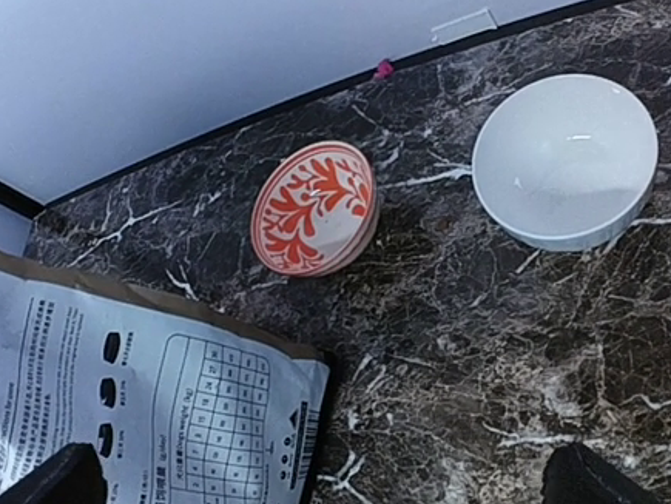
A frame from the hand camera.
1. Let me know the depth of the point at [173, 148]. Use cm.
66 cm
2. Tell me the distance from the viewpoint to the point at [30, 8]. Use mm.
474 mm
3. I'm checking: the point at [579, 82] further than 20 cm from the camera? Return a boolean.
true
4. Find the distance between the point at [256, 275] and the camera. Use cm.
49 cm
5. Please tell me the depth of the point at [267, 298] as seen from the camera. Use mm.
474 mm
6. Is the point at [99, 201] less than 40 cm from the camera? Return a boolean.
false
